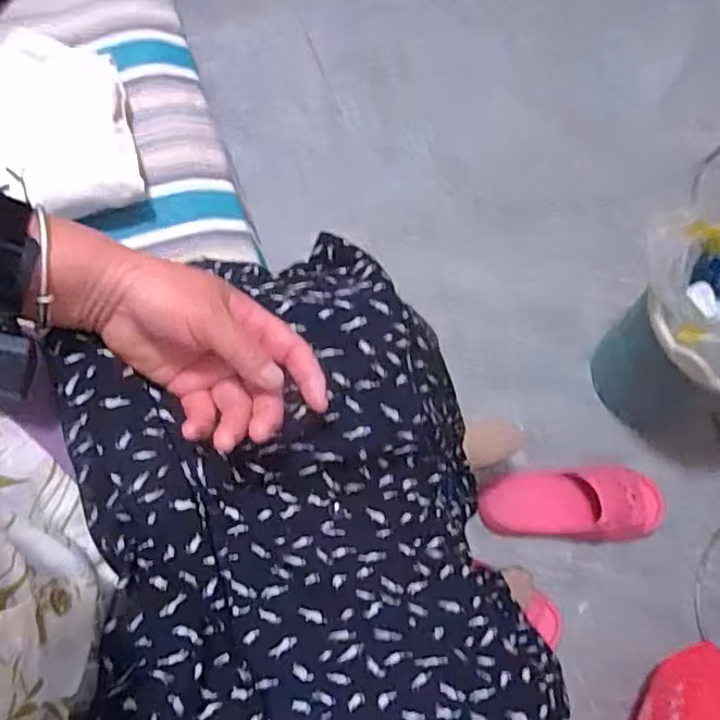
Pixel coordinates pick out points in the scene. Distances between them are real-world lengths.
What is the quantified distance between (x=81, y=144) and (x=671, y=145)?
1235 mm

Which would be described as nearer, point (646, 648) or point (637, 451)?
point (646, 648)

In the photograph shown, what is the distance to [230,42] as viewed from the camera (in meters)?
1.230

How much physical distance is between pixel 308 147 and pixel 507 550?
82.7 cm

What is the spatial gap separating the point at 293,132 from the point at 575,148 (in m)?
0.567

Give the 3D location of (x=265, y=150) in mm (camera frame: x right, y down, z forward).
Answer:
(-189, -402, 1251)

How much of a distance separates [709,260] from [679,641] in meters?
0.571

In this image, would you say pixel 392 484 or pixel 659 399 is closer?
pixel 392 484

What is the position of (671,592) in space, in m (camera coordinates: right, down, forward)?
(0.486, 0.370, 0.997)

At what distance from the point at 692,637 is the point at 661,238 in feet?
1.960

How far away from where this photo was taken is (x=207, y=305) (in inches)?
13.77

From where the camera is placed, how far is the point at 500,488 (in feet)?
3.219

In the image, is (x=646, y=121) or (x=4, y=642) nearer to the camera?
(x=4, y=642)

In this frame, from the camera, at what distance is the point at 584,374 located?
3.700 ft

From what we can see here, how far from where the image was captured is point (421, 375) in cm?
44.4

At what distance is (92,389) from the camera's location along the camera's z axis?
353mm

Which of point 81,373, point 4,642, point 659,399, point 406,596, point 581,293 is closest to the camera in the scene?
point 4,642

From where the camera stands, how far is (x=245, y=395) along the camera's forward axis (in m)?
0.372

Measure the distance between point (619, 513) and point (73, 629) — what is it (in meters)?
0.853

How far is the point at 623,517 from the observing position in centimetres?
94.4

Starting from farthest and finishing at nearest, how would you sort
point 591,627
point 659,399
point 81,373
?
point 659,399
point 591,627
point 81,373

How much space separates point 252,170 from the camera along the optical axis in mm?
1255

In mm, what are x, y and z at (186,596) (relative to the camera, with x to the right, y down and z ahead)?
(-98, 134, 330)
